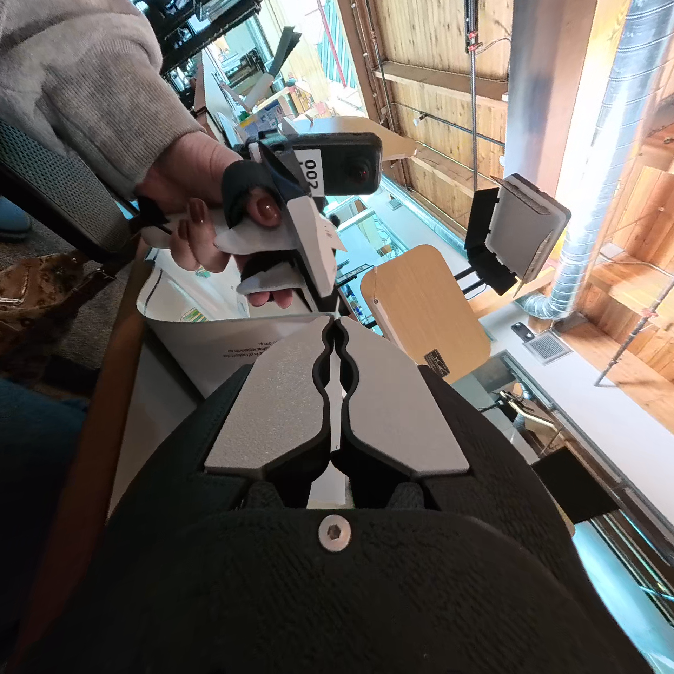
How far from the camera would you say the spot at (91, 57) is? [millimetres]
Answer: approximately 146 mm
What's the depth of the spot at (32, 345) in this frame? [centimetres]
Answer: approximately 41.9 cm
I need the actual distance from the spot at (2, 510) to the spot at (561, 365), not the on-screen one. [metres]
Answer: approximately 4.722 m
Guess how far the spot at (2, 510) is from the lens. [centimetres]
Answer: approximately 17.9 cm
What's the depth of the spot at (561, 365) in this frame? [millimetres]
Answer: approximately 3693 mm
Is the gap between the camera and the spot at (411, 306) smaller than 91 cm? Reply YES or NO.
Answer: YES
